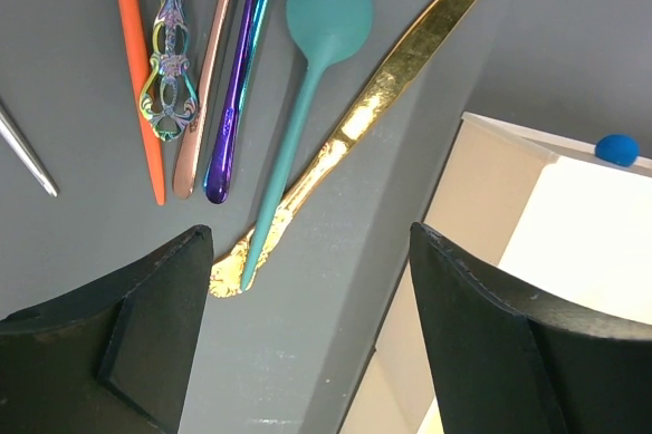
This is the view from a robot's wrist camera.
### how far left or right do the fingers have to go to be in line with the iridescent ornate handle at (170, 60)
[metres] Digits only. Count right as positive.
-0.062

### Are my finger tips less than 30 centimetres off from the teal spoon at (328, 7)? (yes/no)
Yes

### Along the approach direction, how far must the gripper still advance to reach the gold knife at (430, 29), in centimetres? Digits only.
11.6

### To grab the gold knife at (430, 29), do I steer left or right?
right

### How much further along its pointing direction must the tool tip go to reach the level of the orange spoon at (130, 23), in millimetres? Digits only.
86

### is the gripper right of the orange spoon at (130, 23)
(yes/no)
Yes

